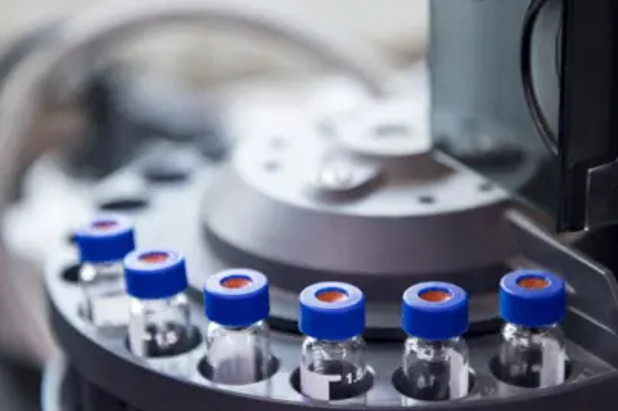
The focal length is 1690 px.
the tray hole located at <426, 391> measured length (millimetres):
14
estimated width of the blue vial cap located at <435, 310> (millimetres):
11
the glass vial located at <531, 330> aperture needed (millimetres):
10
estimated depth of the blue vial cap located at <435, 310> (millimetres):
290
